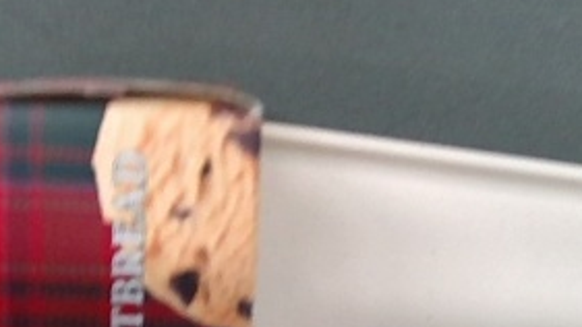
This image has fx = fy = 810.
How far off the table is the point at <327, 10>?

Approx. 0.0 inches

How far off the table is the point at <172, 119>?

Approx. 3.9 inches

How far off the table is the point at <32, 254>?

Approx. 3.8 inches

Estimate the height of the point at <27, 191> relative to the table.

Approx. 3.8 inches

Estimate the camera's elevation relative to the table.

Approx. 7.9 inches

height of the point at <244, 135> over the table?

Approx. 3.7 inches

